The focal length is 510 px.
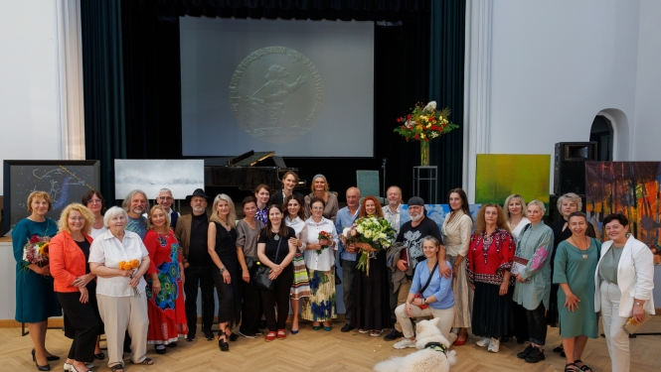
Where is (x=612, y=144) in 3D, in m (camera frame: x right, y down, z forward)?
(5.17, -0.76, 9.38)

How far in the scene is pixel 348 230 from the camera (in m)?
5.51

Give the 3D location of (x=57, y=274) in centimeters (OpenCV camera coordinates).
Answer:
(-231, 75, 434)

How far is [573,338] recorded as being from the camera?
15.4 ft

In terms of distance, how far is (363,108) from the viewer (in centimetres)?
1249

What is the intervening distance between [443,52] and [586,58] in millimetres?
2533

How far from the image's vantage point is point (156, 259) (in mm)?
4945

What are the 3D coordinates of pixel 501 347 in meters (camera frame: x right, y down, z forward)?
(1.79, 1.69, 5.36)

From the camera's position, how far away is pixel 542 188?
25.7 ft

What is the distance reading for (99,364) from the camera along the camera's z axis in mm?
4867

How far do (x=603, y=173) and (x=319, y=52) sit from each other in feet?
25.3

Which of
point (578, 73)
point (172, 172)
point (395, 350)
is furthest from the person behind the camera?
point (578, 73)

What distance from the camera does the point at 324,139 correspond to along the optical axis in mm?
12391

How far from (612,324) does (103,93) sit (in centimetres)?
839

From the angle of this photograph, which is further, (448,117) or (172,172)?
(448,117)

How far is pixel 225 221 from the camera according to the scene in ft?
17.8

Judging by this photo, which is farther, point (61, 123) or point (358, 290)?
point (61, 123)

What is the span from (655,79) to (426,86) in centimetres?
462

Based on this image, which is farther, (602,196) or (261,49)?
(261,49)

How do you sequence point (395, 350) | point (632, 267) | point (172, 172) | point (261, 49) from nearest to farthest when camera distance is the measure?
point (632, 267)
point (395, 350)
point (172, 172)
point (261, 49)

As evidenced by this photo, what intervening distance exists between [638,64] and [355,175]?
6.43 metres

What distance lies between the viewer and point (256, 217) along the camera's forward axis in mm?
5645

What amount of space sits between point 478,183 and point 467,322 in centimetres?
274
